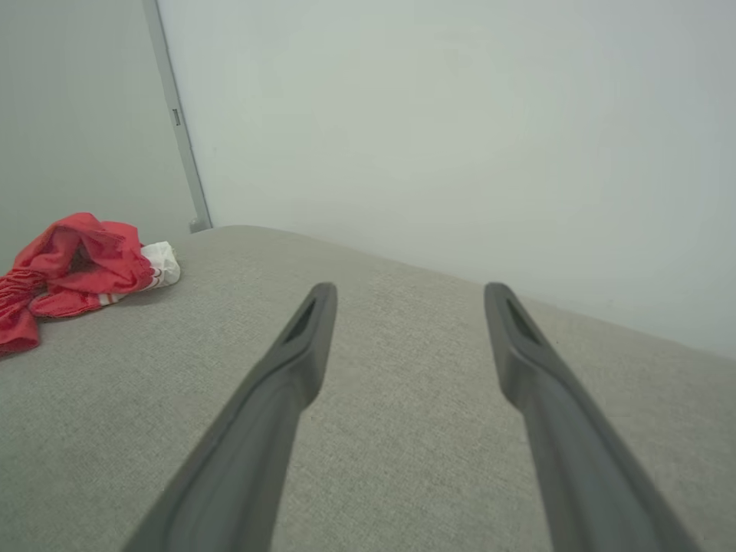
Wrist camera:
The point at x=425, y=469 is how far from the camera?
roughly 238 mm

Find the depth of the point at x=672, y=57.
roughly 370 mm

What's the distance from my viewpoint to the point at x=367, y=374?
roughly 316 mm

